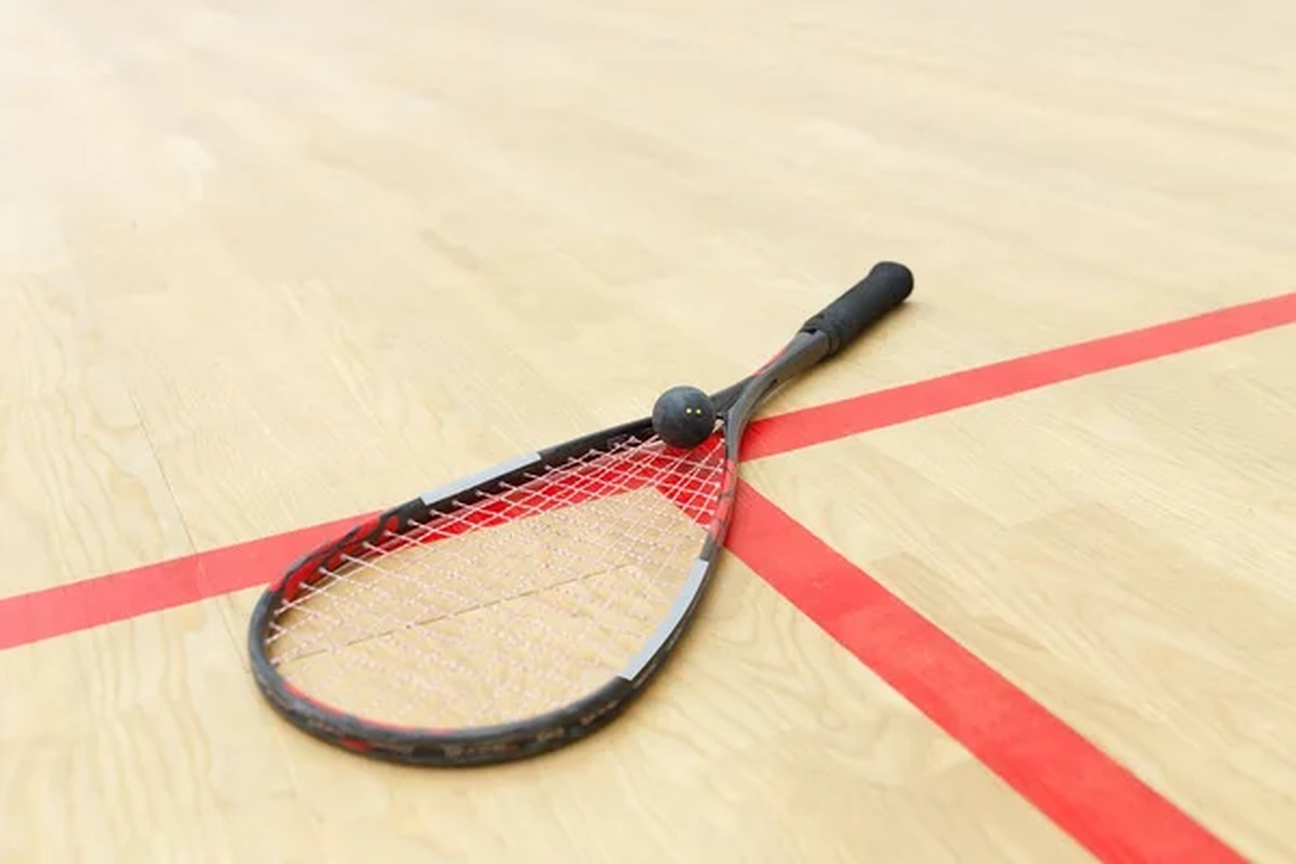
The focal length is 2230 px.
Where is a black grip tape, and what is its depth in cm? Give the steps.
Location: (862, 305)
Edges: (802, 331), (908, 268)
Size in the image = √((908 − 802)² + (331 − 268)²) = 123 px
True size ≈ 10.4 cm
Distance from the camera = focal length × true size ÷ size in the image = 2230 × 10.4 ÷ 123 = 188.6 cm
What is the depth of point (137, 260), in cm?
222.1
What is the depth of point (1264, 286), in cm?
198.8
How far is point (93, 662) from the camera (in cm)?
143.5
